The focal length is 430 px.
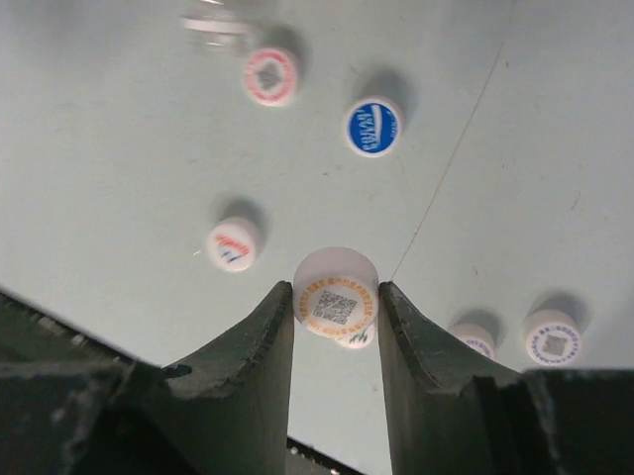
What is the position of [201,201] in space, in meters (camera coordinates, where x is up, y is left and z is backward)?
(0.022, 0.069, -0.262)

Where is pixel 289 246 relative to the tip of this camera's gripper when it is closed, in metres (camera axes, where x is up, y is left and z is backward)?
(0.012, 0.023, -0.109)

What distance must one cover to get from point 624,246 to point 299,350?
0.197m

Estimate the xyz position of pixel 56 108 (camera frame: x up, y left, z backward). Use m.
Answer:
(0.079, 0.158, -0.265)

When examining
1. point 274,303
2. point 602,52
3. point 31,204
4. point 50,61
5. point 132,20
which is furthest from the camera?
point 31,204

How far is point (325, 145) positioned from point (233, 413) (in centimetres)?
18.4

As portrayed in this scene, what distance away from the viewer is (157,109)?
0.820ft

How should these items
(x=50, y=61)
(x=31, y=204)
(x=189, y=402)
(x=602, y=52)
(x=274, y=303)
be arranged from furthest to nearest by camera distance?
(x=31, y=204) → (x=50, y=61) → (x=602, y=52) → (x=274, y=303) → (x=189, y=402)

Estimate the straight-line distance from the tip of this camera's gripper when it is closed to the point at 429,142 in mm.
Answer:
111

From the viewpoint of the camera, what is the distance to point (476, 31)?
7.80 inches

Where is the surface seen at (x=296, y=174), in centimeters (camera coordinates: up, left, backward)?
(3.6, 1.1, -24.3)

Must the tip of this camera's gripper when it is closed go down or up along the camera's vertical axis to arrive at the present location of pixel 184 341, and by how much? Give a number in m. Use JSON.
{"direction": "down", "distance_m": 0.055}

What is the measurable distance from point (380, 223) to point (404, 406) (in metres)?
0.163

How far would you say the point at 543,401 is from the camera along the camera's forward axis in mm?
32

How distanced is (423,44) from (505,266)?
0.125m

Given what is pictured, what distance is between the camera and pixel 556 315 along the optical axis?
0.228 meters

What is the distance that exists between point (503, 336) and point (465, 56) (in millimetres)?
156

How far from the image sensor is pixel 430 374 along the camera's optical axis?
6.9cm

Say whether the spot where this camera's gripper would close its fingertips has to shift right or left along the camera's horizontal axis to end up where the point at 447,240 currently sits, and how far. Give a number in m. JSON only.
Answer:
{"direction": "right", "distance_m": 0.066}

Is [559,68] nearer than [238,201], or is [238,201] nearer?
[559,68]

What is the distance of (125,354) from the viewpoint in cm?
31.7

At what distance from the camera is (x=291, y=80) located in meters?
0.215

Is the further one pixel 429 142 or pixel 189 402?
pixel 429 142

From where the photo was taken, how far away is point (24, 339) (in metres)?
0.334

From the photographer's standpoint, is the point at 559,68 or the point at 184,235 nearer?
the point at 559,68

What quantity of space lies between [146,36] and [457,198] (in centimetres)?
19.2

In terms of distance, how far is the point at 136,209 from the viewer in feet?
0.904
